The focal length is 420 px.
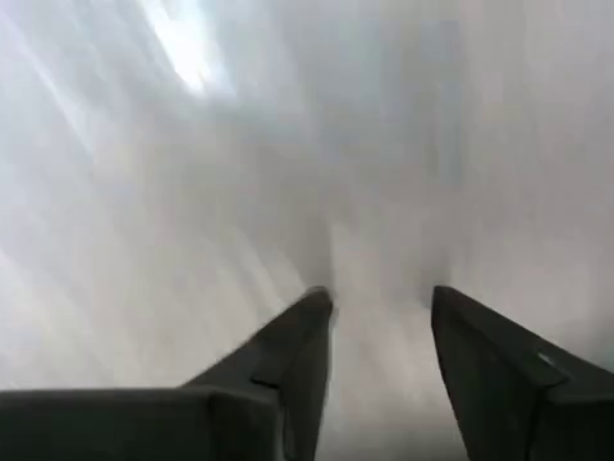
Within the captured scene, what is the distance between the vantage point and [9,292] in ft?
0.370

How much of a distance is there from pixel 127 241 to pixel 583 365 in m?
0.101

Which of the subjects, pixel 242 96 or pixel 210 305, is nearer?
pixel 242 96

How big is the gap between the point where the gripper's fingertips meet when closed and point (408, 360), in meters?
0.027

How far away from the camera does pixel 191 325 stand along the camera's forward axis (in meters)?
0.118

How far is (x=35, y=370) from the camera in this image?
124mm

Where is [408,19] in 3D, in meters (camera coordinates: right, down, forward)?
(0.021, -0.043, 0.083)

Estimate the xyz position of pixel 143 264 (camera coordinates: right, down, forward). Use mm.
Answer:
(-41, 9, 109)

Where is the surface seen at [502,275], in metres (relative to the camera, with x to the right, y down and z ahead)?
(0.052, 0.012, 0.106)

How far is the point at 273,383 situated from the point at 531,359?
41 millimetres

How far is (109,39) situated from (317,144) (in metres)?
0.047

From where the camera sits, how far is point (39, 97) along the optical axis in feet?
0.301

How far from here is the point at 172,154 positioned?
0.097 meters

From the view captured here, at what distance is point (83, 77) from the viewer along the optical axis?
0.294ft

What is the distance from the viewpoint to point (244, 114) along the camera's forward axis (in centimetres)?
9.2

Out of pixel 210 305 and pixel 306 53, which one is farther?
pixel 210 305

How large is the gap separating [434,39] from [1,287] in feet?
0.397

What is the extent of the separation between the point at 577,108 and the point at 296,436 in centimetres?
8.7

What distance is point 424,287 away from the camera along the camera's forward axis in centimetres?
11.1

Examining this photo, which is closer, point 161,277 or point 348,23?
point 348,23

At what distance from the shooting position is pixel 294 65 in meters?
0.088

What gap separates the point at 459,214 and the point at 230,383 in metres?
0.068

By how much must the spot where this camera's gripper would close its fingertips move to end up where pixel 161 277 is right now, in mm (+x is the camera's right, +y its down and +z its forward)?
(-57, -8, 3)

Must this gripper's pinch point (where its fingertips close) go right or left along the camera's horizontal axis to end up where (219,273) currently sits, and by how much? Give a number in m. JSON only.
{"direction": "left", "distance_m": 0.042}

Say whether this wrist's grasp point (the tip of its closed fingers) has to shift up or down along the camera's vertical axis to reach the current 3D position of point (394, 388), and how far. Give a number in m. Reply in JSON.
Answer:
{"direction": "down", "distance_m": 0.030}
